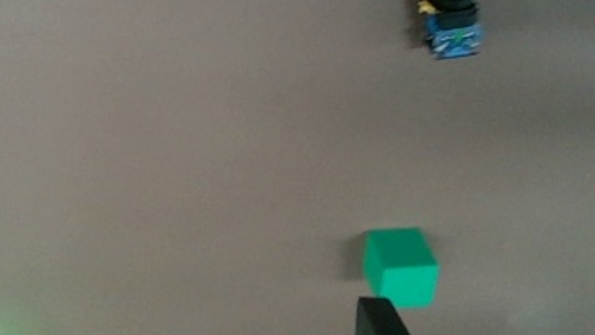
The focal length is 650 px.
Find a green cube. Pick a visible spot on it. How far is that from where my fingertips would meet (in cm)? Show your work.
Where the fingertips would meet: pixel (165, 331), depth ≈ 16.4 cm
Green cube: pixel (399, 263), depth ≈ 56.4 cm
Forward = object depth − fingertip depth = 56.4 − 16.4 = 40.0 cm
Right of the fingertips ≈ 17.9 cm
Down from the fingertips ≈ 9.3 cm
Total distance = √(forward² + right² + down²) = √(40.0² + 17.9² + 9.3²) = 44.8 cm
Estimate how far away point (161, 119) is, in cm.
52.9
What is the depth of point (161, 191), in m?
0.564
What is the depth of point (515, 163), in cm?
57.5
